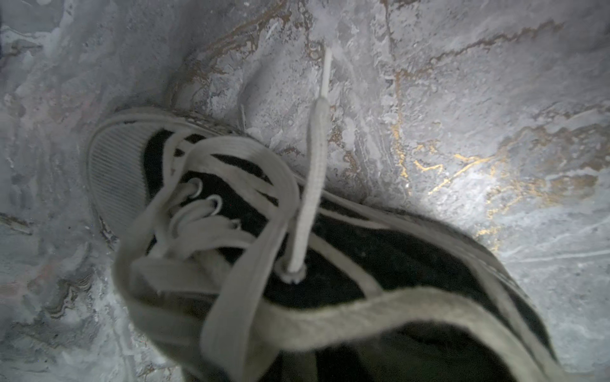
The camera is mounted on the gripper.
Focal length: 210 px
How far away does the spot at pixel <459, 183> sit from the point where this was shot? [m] ~0.119 m
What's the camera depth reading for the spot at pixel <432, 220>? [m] ~0.126 m
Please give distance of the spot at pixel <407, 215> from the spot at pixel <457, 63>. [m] ~0.079 m
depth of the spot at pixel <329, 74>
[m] ~0.119 m
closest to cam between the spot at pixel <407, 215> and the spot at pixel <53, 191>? The spot at pixel <407, 215>
